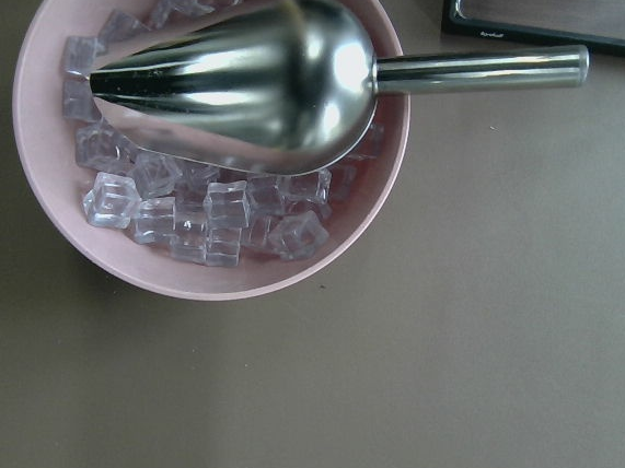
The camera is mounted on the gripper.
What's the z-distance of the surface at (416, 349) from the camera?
approximately 35.3 cm

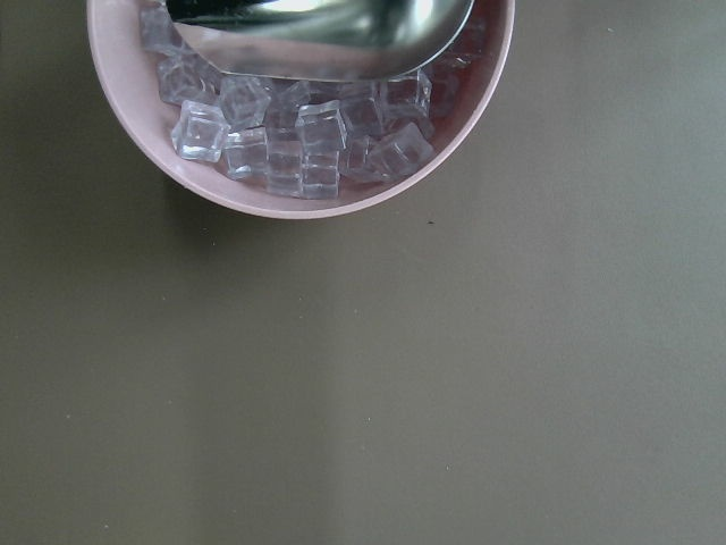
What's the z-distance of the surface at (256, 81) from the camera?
approximately 27.6 cm

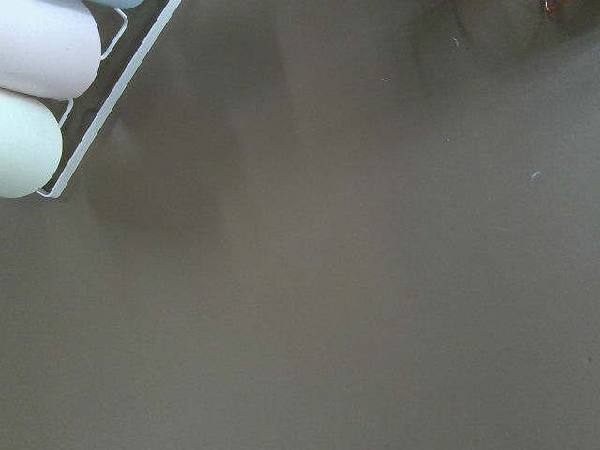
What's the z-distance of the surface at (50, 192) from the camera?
approximately 39.0 cm

